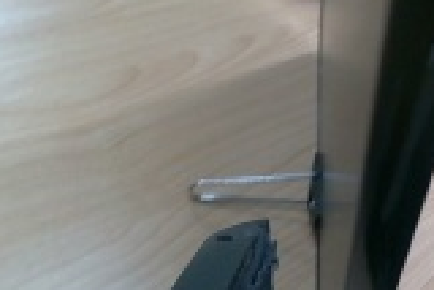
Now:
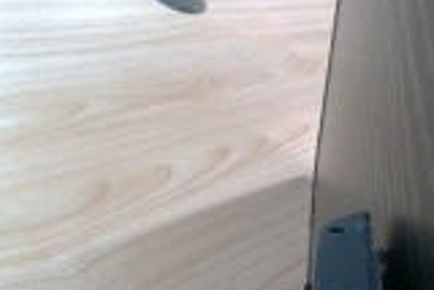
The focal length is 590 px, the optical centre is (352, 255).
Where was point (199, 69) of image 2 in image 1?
out of view
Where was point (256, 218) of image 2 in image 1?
[278, 102]
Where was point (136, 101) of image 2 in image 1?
out of view
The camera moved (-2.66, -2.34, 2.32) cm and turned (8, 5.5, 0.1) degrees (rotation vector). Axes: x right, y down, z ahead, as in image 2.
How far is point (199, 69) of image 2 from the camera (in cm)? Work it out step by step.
Match in image 1: out of view, so can't triangulate
Depth ≈ 43.6 cm
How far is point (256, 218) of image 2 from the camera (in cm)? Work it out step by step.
Match in image 1: (278, 102)
Lens distortion: small
With the camera's turn undone = (278, 102) rotated by (-8, -5.5, -0.1) degrees = (222, 186)
Shift in x = 222 - 256 = -34 px
Pixels from centre = 222 - 352 = -130 px
Depth = (focal length × move right - pixels from centre × move ahead) / shift = (590 × (-2.66) - (-130) × 2.32) / (-34) = (-1569.4 - (-301.6)) / (-34) = -1267.8 / (-34) = 37.3 cm
